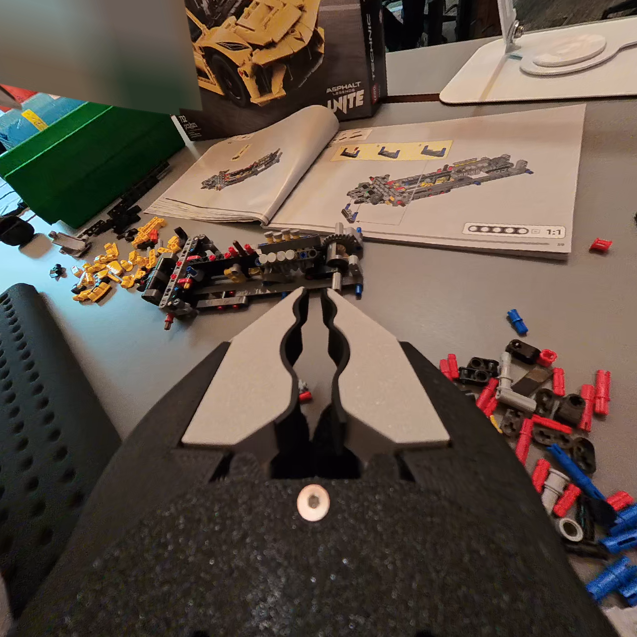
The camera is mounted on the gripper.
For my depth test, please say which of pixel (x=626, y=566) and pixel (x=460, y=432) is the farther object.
pixel (x=626, y=566)
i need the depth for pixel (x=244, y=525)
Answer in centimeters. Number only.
4.7
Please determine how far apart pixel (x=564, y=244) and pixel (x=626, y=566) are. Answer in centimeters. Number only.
17.1
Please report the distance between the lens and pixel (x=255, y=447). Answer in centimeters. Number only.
6.6
